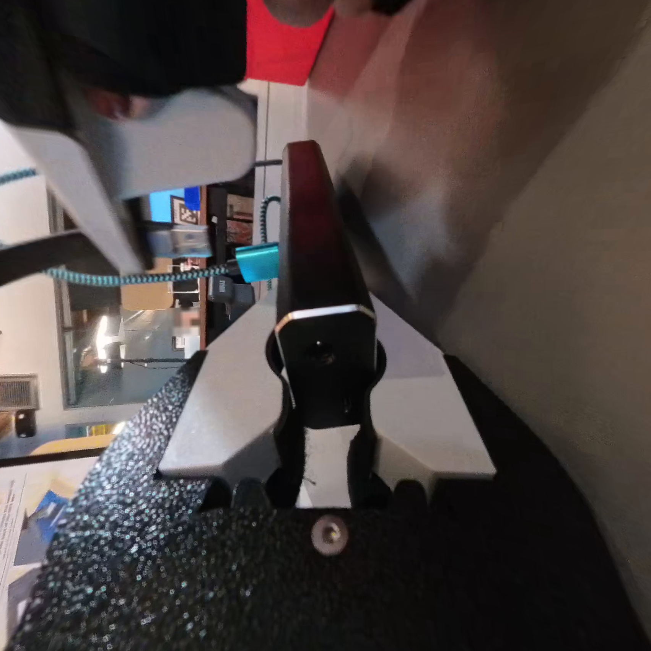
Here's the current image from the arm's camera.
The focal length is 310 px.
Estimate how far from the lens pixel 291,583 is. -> 1.8 in
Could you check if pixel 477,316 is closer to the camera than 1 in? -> no
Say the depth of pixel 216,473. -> 2.5 in
